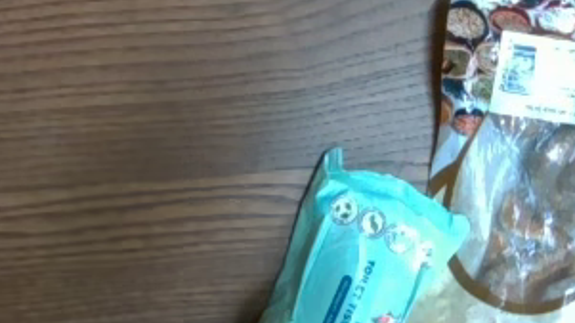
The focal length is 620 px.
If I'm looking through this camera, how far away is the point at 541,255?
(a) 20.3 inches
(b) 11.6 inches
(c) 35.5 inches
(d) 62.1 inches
(b) 11.6 inches
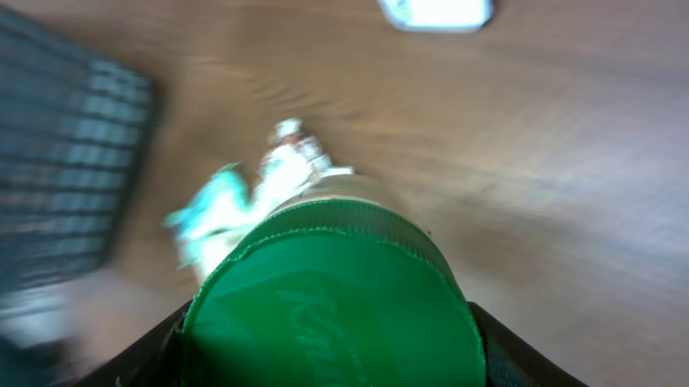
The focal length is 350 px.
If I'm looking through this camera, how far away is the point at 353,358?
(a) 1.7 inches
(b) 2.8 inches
(b) 2.8 inches
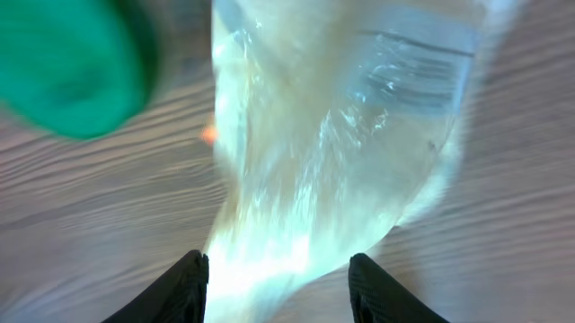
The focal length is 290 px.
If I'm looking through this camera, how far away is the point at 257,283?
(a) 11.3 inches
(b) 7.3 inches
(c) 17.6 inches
(a) 11.3 inches
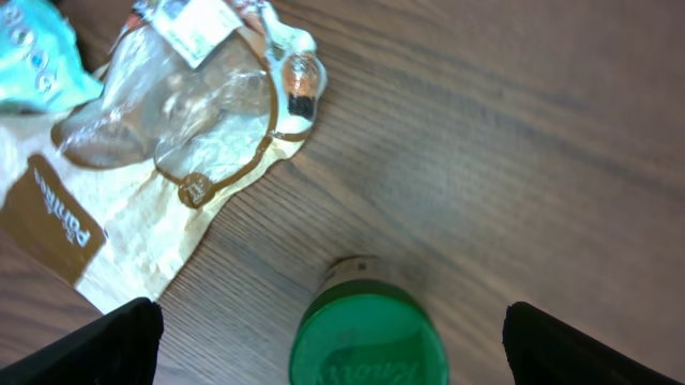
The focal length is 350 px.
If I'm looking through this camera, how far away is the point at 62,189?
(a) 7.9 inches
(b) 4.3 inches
(a) 7.9 inches
